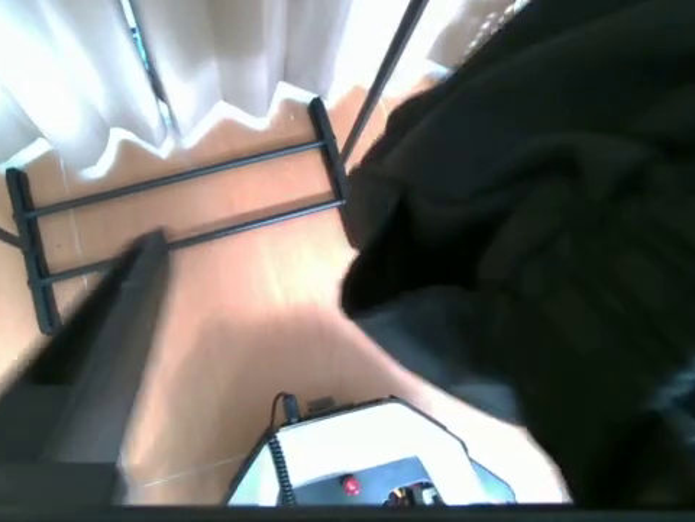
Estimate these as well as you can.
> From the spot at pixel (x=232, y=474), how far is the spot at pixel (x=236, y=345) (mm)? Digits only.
290
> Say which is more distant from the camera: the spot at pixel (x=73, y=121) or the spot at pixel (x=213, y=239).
spot at pixel (x=213, y=239)
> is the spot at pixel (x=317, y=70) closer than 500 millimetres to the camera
no
